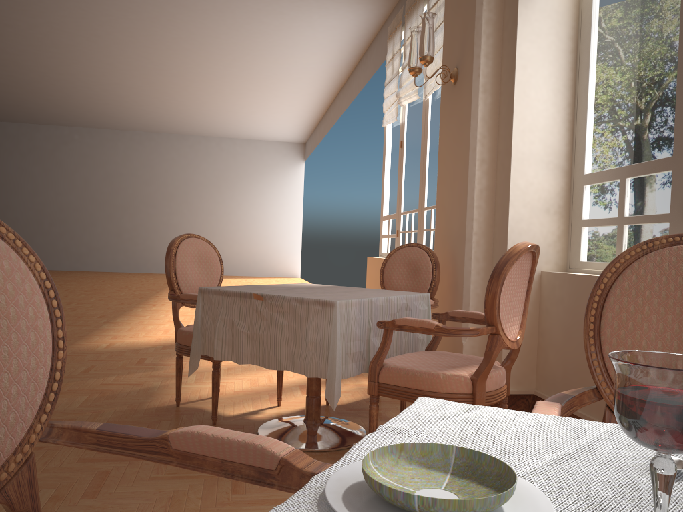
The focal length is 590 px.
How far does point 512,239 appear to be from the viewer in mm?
3149

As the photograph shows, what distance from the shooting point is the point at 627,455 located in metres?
0.59

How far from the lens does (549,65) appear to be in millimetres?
3158

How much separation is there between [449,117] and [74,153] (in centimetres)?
1527

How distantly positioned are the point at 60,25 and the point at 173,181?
837 centimetres

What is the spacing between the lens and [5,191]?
1615cm

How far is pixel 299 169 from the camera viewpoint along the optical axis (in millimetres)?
17517

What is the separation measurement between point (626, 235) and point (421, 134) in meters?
3.39

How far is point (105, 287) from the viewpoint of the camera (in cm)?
1103

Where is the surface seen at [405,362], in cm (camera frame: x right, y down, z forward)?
(26, 40, 237)

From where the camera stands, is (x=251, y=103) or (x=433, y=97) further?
(x=251, y=103)

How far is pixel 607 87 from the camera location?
292 cm

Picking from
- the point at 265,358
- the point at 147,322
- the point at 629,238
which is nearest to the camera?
the point at 265,358

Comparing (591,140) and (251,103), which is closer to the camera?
(591,140)

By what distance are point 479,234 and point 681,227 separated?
110cm

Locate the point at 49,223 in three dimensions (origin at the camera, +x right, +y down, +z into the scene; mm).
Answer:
(-8096, -1095, 16372)

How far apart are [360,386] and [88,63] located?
9.16 m

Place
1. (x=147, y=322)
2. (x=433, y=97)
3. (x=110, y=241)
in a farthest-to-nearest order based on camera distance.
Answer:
1. (x=110, y=241)
2. (x=147, y=322)
3. (x=433, y=97)

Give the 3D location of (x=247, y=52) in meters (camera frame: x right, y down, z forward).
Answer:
(-1.52, -3.40, 9.53)

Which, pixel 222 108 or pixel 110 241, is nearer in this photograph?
pixel 222 108

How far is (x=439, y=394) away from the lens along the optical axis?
7.13ft

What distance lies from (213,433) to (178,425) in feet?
7.28

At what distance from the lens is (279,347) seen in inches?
94.2
